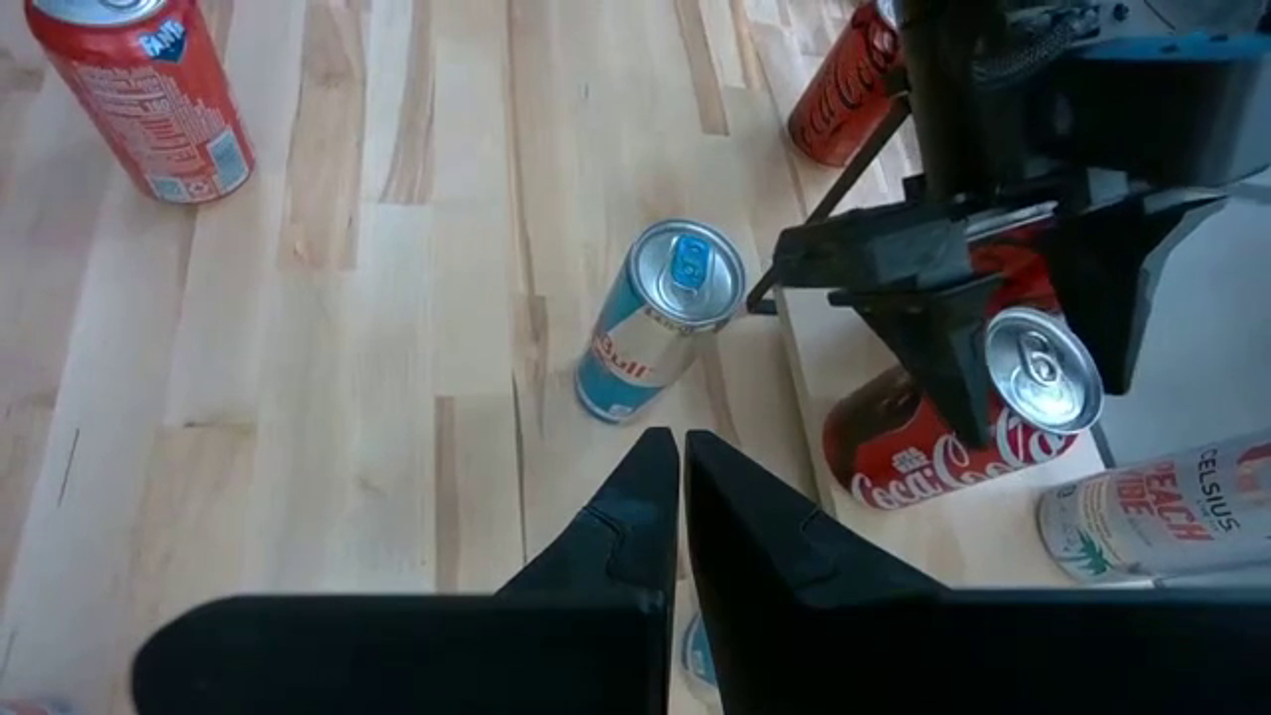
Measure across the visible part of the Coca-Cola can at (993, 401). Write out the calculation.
Physical size ≈ 12.9 cm
Endpoints: (841, 482), (1087, 353)
Size in the image = √((1087 - 841)² + (482 - 353)²) = 278 px
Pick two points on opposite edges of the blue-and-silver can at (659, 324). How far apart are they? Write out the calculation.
Physical size ≈ 4.3 cm
Endpoints: (609, 300), (696, 343)
Size in the image = √((696 - 609)² + (343 - 300)²) = 97 px
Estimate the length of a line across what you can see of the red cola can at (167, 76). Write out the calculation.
Physical size ≈ 6.5 cm
Endpoints: (90, 115), (215, 53)
Size in the image = √((215 - 90)² + (115 - 53)²) = 140 px
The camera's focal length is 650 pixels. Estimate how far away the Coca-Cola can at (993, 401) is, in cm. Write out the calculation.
Depth = focal length · physical size / size in the image = 650 · 12.9 / 278 = 30.2 cm
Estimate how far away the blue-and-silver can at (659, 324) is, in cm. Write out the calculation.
Depth = focal length · physical size / size in the image = 650 · 4.3 / 97 = 28.8 cm
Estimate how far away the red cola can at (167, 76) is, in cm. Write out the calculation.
Depth = focal length · physical size / size in the image = 650 · 6.5 / 140 = 30.2 cm
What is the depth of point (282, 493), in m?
0.319
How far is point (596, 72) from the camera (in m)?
0.494
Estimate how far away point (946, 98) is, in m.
0.221
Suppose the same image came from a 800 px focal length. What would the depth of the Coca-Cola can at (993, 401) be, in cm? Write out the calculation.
Depth = focal length · physical size / size in the image = 800 · 12.9 / 278 = 37.1 cm
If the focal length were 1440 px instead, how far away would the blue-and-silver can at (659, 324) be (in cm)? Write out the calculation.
Depth = focal length · physical size / size in the image = 1440 · 4.3 / 97 = 63.8 cm
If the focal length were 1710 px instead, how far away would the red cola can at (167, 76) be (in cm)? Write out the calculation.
Depth = focal length · physical size / size in the image = 1710 · 6.5 / 140 = 79.4 cm
